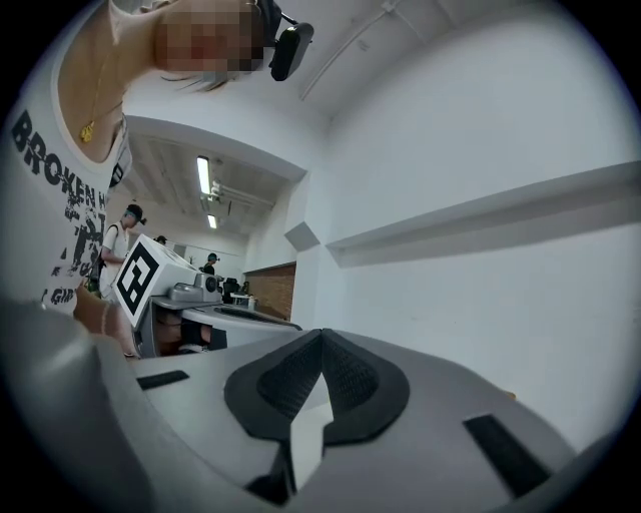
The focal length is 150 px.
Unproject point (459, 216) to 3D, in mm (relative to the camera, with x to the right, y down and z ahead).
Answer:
(599, -165, 520)

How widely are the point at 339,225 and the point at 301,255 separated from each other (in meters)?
0.503

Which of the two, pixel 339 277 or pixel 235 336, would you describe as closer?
pixel 235 336

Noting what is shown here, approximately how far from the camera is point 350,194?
3.304 ft

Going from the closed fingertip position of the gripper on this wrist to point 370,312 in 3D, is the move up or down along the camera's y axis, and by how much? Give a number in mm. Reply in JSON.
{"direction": "down", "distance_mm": 300}

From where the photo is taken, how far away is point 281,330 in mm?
116

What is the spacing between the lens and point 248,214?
4.499 meters

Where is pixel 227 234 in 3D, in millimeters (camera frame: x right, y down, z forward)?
(-3818, -784, 5469)

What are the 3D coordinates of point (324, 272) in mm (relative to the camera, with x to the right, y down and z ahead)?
(9, 130, 1104)

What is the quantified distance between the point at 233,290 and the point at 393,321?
4.663 metres

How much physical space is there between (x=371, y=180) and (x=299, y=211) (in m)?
0.603

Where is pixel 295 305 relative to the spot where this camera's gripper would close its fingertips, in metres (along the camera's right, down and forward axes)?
(-0.231, 0.398, 1.186)

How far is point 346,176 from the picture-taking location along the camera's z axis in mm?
1093

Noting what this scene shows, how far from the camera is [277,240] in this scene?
2382mm

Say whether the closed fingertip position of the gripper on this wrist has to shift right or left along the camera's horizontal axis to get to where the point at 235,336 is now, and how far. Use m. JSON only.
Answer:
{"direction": "left", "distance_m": 0.065}

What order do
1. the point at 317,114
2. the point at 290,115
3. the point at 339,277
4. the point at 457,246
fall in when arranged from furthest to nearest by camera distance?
1. the point at 317,114
2. the point at 290,115
3. the point at 339,277
4. the point at 457,246

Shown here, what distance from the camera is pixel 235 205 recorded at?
3921 mm

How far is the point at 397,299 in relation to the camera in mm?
744

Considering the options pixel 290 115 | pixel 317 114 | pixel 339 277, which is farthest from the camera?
pixel 317 114

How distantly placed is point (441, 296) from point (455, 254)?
0.193 meters

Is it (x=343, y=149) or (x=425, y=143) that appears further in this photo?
(x=343, y=149)

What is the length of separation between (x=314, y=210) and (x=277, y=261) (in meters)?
1.262

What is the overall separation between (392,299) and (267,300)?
256.2 centimetres

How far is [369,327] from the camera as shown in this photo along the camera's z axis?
33.30 inches

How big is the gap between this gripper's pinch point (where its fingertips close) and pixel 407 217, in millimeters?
684

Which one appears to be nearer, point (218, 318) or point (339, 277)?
point (218, 318)

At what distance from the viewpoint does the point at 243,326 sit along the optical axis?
0.357 feet
